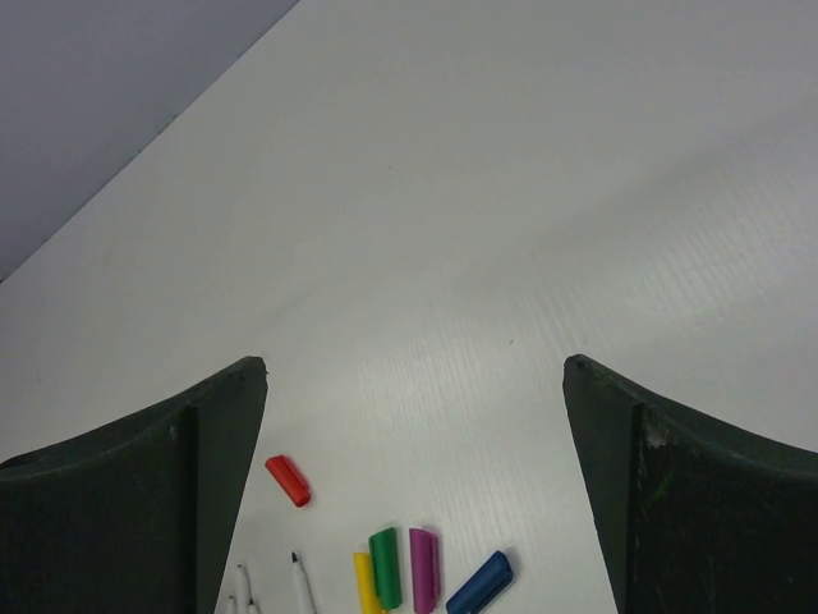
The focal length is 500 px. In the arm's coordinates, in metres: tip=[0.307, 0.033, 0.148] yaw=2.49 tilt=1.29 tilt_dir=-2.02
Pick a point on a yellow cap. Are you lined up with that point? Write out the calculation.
Yellow cap: at (364, 576)
Where the gripper would land if lowered vertically: (564, 416)
Gap right in the image ~ -0.122 m
Gap up in the image ~ -0.081 m
Image right, in the arm's axes = (cos(yaw), sin(yaw)) = (cos(2.49), sin(2.49)) = (-0.795, 0.606)
Image up, in the arm's axes = (-sin(yaw), cos(yaw)) = (-0.606, -0.795)
Move = gap right * image right + gap up * image up = -0.122 * (-0.795, 0.606) + (-0.081) * (-0.606, -0.795) = (0.146, -0.010) m
New position = tip + move = (0.307, 0.033) + (0.146, -0.010) = (0.453, 0.023) m
Length of the move = sqrt(0.146**2 + (-0.010)**2) = 0.146 m
Lined up (within 0.02 m)? 0.146 >= 0.02, so no
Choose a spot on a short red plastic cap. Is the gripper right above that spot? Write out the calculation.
Short red plastic cap: at (283, 467)
Where the gripper would land if lowered vertically: (564, 416)
Gap right in the image ~ -0.193 m
Gap up in the image ~ -0.020 m
Image right, in the arm's axes = (cos(yaw), sin(yaw)) = (cos(2.49), sin(2.49)) = (-0.795, 0.606)
Image up, in the arm's axes = (-sin(yaw), cos(yaw)) = (-0.606, -0.795)
Move = gap right * image right + gap up * image up = -0.193 * (-0.795, 0.606) + (-0.020) * (-0.606, -0.795) = (0.166, -0.101) m
New position = tip + move = (0.307, 0.033) + (0.166, -0.101) = (0.473, -0.068) m
Length of the move = sqrt(0.166**2 + (-0.101)**2) = 0.194 m
Lined up (within 0.02 m)? 0.194 >= 0.02, so no
